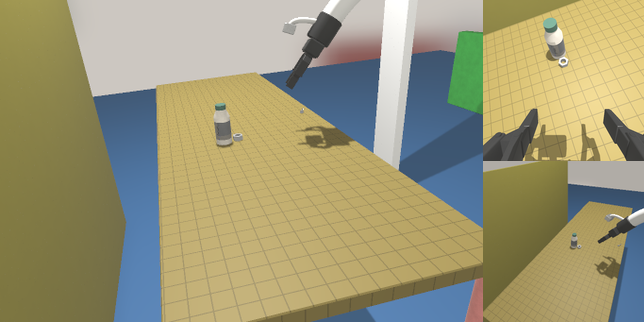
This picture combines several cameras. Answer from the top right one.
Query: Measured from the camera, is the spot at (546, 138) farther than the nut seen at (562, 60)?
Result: No.
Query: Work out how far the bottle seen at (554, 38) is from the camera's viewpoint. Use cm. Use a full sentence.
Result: The distance from the camera to the bottle seen at (554, 38) is 24.3 centimetres.
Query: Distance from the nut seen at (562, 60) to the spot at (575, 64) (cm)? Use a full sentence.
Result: Taking depth into account, the spot at (575, 64) and the nut seen at (562, 60) are 4.0 centimetres apart.
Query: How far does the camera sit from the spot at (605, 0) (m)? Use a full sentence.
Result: The spot at (605, 0) has a depth from the camera of 0.379 metres.
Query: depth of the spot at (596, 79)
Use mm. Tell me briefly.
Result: The depth of the spot at (596, 79) is 286 millimetres.
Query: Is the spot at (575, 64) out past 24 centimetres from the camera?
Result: Yes.
